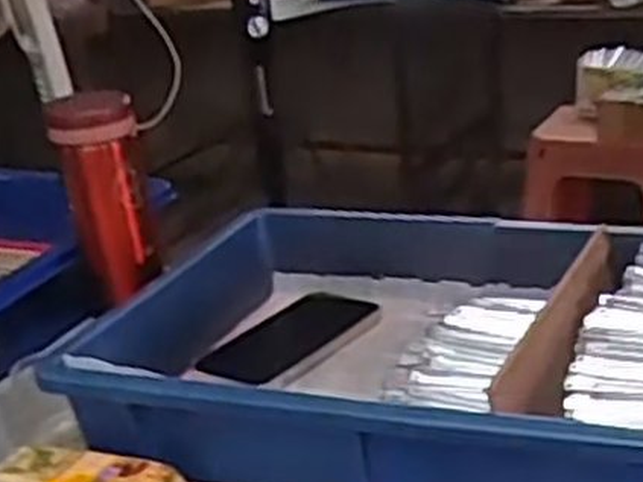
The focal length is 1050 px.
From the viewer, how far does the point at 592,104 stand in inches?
64.91

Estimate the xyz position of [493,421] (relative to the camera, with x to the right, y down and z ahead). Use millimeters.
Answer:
(87, 91, 513)

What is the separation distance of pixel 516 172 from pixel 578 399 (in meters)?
1.847

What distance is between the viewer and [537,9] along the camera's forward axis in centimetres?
181.4

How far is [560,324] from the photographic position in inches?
24.22

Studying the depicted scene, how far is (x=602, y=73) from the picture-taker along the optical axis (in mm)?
1650

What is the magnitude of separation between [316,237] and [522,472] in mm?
345

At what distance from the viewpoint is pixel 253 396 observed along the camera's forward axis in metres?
0.567

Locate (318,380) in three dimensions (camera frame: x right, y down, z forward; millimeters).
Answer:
(-1, 97, 718)

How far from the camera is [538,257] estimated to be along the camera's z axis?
0.754 m

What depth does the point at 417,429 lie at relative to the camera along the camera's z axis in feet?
1.745

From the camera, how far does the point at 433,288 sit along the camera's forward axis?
0.789m

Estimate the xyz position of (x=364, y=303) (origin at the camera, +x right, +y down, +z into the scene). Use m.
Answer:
(0.035, 0.049, 0.814)

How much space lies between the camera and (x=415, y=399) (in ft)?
2.138
